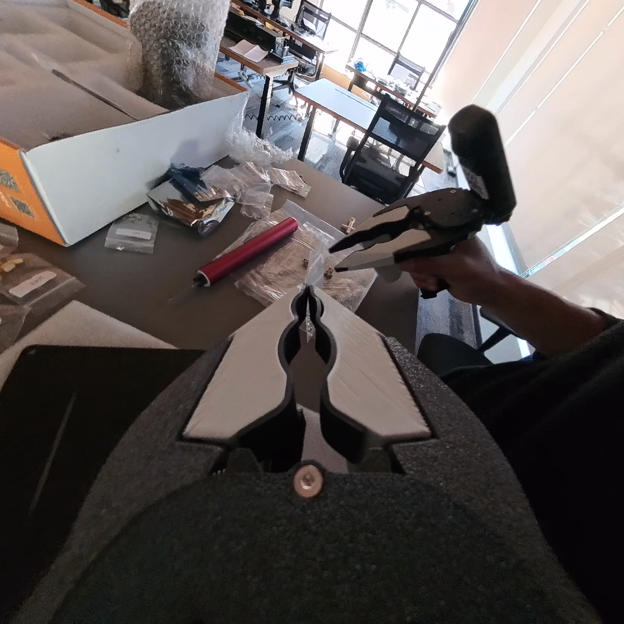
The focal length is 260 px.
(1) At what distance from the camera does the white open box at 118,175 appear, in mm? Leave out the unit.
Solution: 255
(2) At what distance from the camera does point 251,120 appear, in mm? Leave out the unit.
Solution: 2981
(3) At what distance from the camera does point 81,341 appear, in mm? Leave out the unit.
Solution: 201
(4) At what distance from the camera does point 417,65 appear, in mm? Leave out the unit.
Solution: 3630
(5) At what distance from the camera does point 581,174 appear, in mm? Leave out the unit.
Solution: 2005
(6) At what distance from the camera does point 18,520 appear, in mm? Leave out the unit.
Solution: 139
